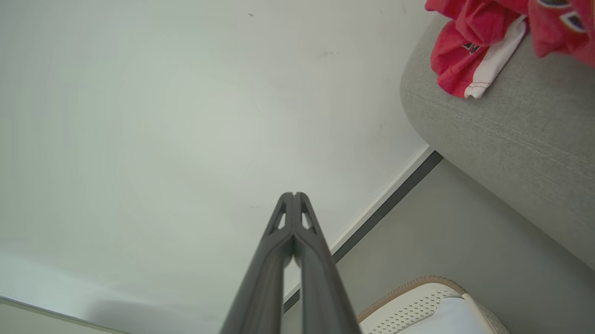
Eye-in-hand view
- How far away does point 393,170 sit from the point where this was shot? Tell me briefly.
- Around 64.0 cm.
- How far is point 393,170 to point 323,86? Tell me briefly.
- About 30.9 cm.
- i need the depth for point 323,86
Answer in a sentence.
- It's roughly 51.1 cm from the lens.
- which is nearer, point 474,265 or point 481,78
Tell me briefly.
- Point 481,78, it seems.
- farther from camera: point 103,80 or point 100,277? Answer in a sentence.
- The more distant is point 100,277.
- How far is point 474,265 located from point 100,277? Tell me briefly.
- Roughly 114.7 cm in a straight line.
